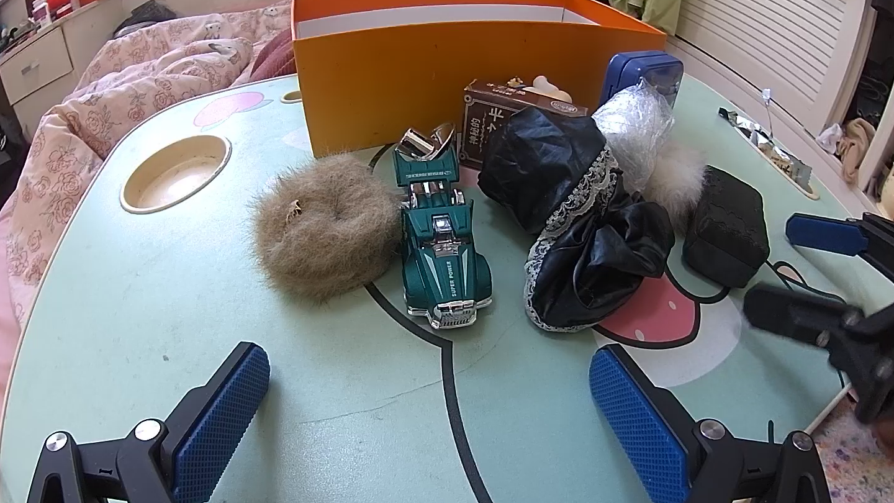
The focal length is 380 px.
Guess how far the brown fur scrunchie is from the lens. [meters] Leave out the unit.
0.118
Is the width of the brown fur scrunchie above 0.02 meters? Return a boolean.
True
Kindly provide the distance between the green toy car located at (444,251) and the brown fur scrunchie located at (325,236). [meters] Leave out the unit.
0.038
